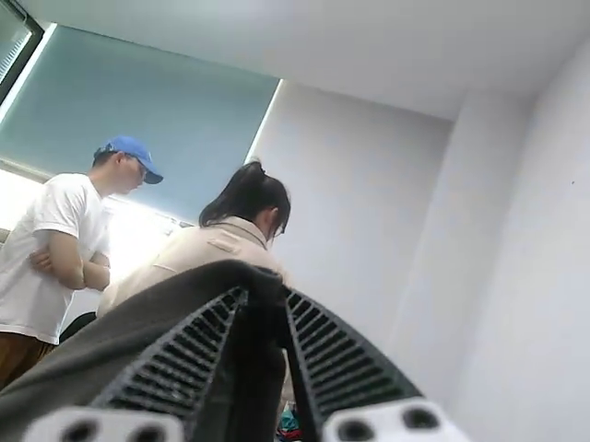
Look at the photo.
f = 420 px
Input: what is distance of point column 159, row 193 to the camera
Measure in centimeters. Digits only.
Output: 249.7
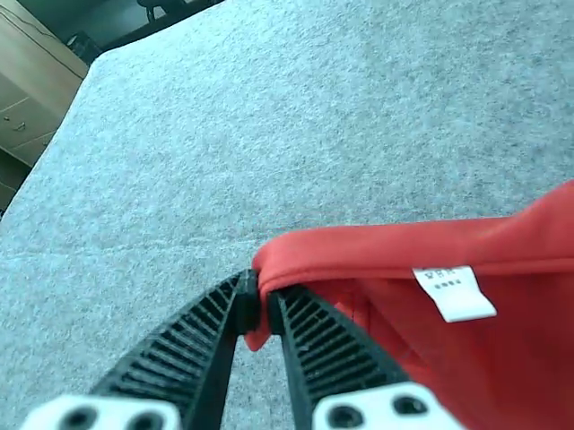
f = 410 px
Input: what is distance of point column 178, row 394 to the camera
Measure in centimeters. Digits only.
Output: 8.0
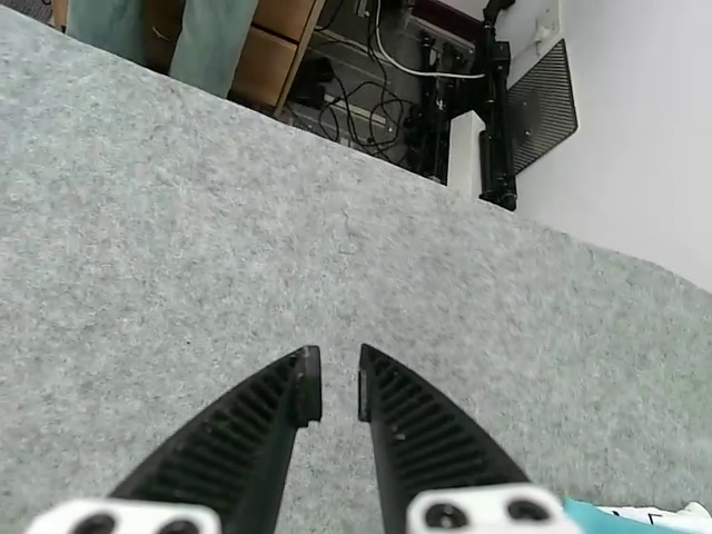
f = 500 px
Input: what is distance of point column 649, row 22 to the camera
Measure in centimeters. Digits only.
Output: 98.4
